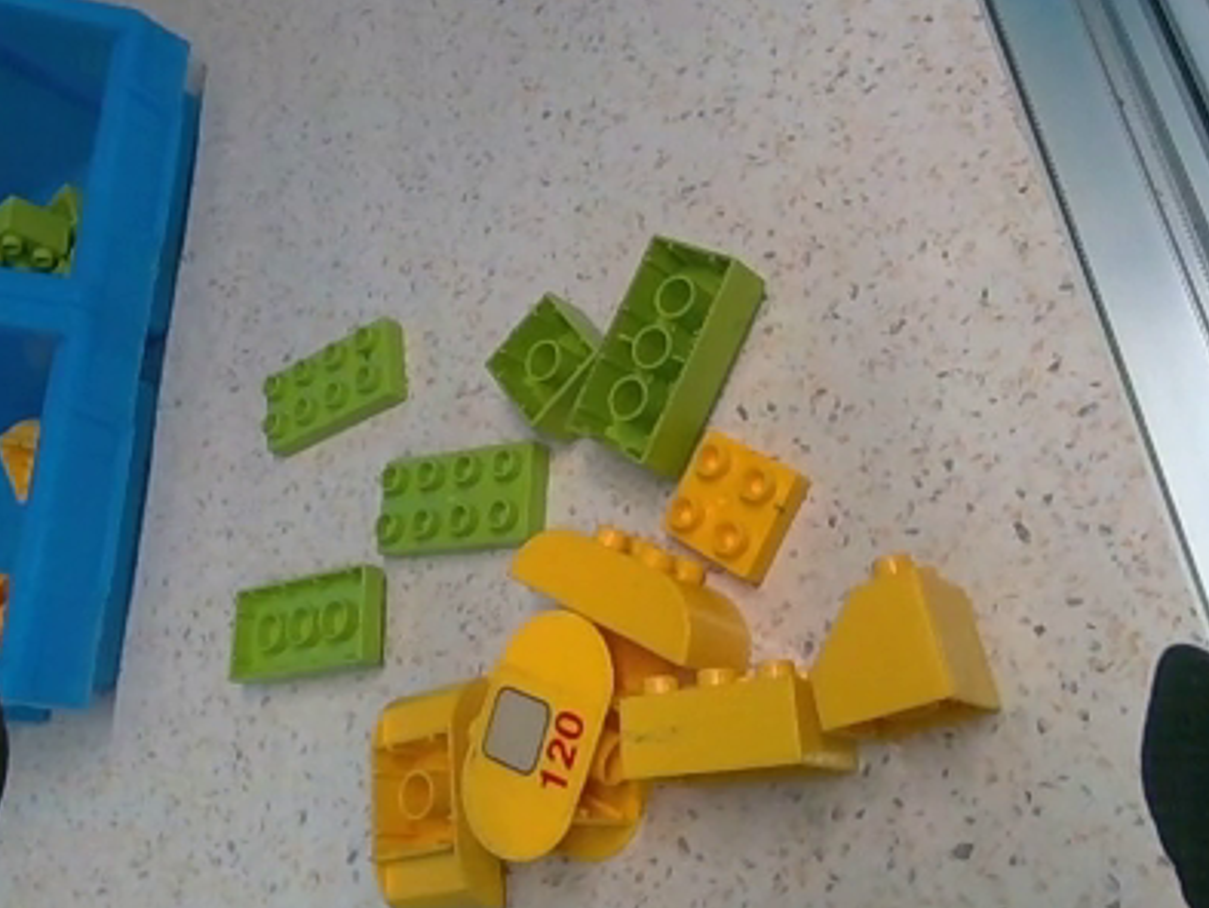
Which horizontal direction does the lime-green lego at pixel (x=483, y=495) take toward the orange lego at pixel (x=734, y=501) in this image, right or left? Right
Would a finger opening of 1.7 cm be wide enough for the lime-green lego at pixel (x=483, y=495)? No
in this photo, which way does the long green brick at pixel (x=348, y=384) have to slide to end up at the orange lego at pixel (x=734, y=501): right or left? Right
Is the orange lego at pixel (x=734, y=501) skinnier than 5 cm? Yes
